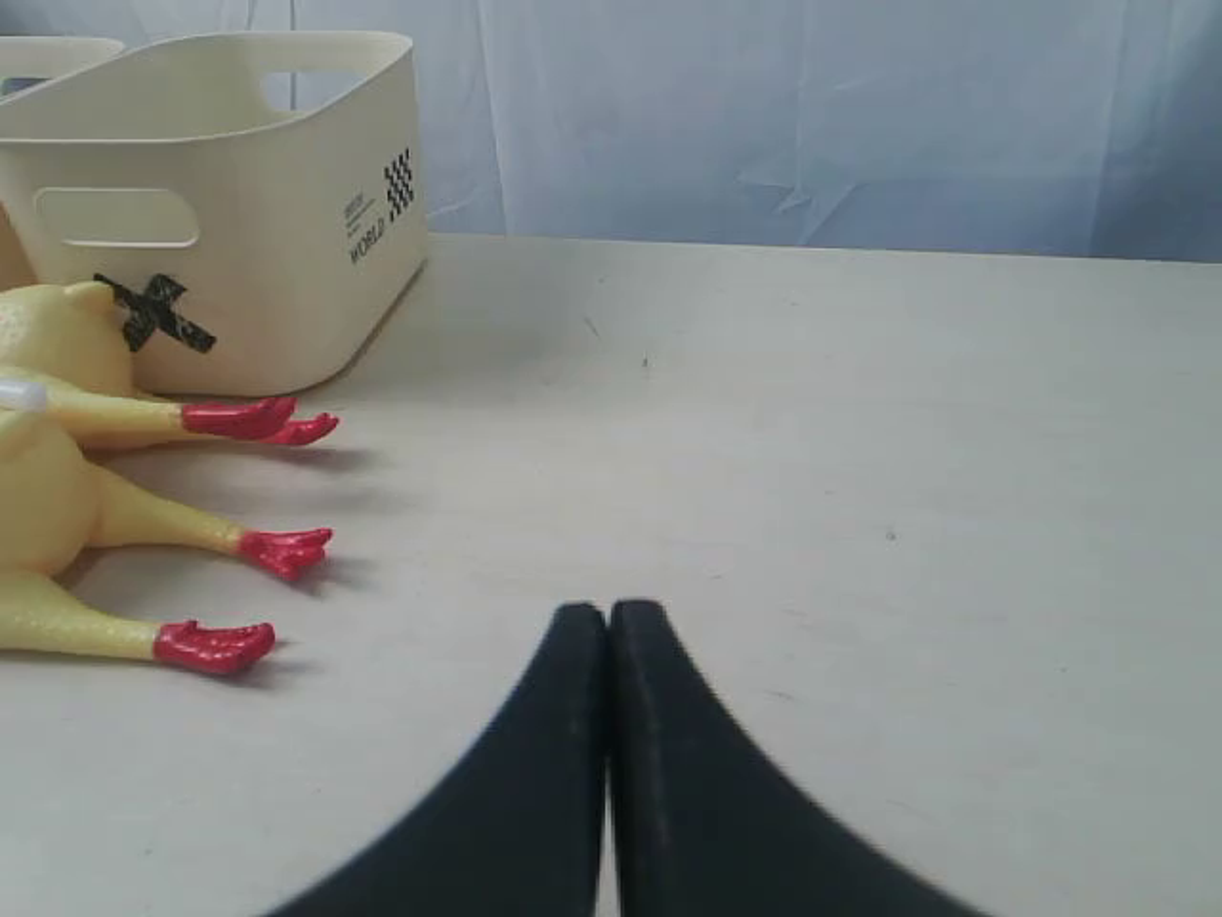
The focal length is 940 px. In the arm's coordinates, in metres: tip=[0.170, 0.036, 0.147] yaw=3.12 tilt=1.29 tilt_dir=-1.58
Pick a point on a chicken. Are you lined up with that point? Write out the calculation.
Chicken: pixel (69, 400)
Spot straight below the gripper: below the picture
Gap right in the picture ≈ -0.233 m
Gap up in the picture ≈ 0.253 m
Picture right, in the arm's axes = (cos(yaw), sin(yaw)) = (cos(3.12), sin(3.12)) = (-1.000, 0.022)
Picture up, in the arm's axes = (-sin(yaw), cos(yaw)) = (-0.022, -1.000)
Move = gap right × picture right + gap up × picture up = -0.233 × (-1.000, 0.022) + 0.253 × (-0.022, -1.000) = (0.227, -0.258) m
New position = tip + move = (0.170, 0.036) + (0.227, -0.258) = (0.397, -0.222) m
Length of the move = √(0.227² + (-0.258)²) = 0.344 m
Lined up (within 0.02 m)? 0.344 ≥ 0.02, so no
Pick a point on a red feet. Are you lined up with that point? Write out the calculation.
Red feet: pixel (226, 650)
Spot straight below the gripper: below the picture
Gap right in the picture ≈ -0.141 m
Gap up in the picture ≈ 0.147 m
Picture right, in the arm's axes = (cos(yaw), sin(yaw)) = (cos(3.12), sin(3.12)) = (-1.000, 0.022)
Picture up, in the arm's axes = (-sin(yaw), cos(yaw)) = (-0.022, -1.000)
Move = gap right × picture right + gap up × picture up = -0.141 × (-1.000, 0.022) + 0.147 × (-0.022, -1.000) = (0.138, -0.150) m
New position = tip + move = (0.170, 0.036) + (0.138, -0.150) = (0.308, -0.114) m
Length of the move = √(0.138² + (-0.150)²) = 0.204 m
Lined up (within 0.02 m)? 0.204 ≥ 0.02, so no
